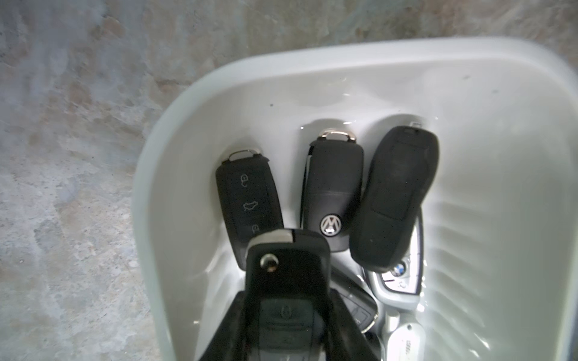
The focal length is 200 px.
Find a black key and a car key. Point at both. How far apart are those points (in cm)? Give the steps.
Black key: at (404, 163), depth ≈ 10.9 cm
Car key: at (245, 183), depth ≈ 11.2 cm
Offset across the image ≈ 8.7 cm
Depth offset = 11.2 - 10.9 = 0.3 cm
Total distance = √(offset across the image² + depth offset²) = √(8.7² + 0.3²) = 8.7 cm
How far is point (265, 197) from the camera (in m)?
0.114
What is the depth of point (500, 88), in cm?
6.9
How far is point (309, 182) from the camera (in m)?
0.116
